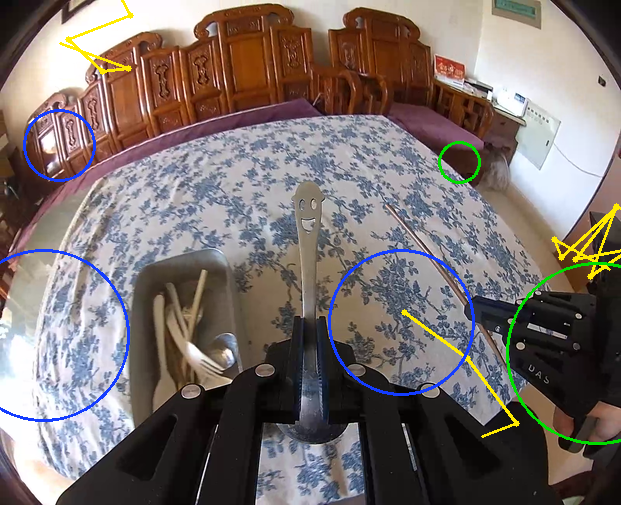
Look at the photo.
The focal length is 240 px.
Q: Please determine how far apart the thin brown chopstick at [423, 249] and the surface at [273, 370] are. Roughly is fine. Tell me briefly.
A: Close to 30 cm.
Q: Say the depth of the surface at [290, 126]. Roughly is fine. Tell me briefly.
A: 58 cm from the camera.
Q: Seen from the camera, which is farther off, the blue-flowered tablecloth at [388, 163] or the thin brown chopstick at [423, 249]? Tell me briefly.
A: Farther: the blue-flowered tablecloth
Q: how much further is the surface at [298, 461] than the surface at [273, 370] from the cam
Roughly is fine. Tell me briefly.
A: 9 cm farther.
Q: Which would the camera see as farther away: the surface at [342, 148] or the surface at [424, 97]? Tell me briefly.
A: The surface at [424, 97] is more distant.
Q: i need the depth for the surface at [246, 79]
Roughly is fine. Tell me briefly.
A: 93 cm.
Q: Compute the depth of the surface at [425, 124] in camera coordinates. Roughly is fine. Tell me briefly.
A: I'd estimate 87 cm.
